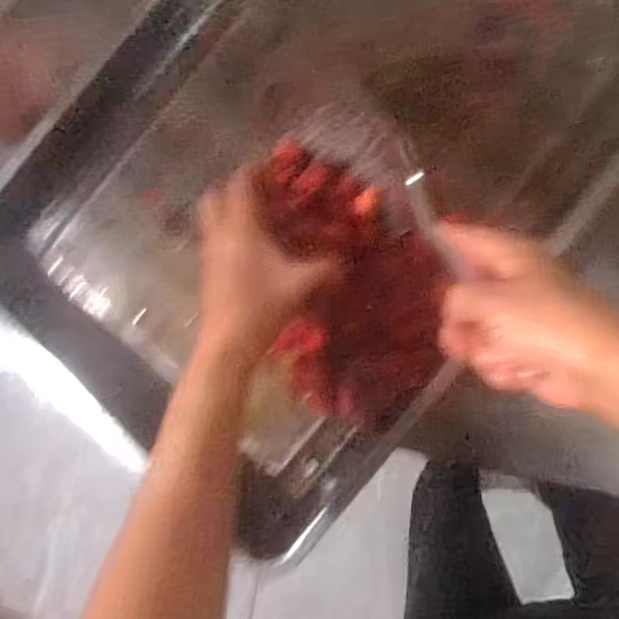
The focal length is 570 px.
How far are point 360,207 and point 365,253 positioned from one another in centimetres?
3.7

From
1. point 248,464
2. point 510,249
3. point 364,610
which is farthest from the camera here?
point 364,610

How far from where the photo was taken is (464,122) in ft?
1.49

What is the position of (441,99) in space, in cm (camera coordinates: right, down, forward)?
(11.3, -18.0, 45.8)

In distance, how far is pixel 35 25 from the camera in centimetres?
56.0

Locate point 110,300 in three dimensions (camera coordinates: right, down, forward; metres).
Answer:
(-0.178, -0.013, 0.555)

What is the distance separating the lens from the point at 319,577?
1413 mm

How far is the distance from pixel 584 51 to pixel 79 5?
1.618 feet

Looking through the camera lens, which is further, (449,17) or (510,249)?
(449,17)

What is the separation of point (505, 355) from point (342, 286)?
0.17 meters

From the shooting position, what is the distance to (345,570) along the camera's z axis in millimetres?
1404

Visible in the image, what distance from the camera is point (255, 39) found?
19.88 inches

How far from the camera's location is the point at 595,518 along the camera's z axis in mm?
791

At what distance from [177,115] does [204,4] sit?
10.4 centimetres

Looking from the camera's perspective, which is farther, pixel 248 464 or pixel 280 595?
pixel 280 595

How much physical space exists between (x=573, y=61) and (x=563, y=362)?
0.956 feet

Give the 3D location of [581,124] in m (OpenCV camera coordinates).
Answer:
(0.223, -0.152, 0.428)

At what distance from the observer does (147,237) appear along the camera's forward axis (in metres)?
0.54

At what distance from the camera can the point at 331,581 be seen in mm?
1410

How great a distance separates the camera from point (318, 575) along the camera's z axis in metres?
1.41

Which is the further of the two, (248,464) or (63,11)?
(63,11)

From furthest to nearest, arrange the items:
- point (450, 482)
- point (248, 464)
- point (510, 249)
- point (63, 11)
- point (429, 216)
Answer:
1. point (450, 482)
2. point (63, 11)
3. point (248, 464)
4. point (429, 216)
5. point (510, 249)

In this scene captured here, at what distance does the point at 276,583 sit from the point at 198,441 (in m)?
1.19
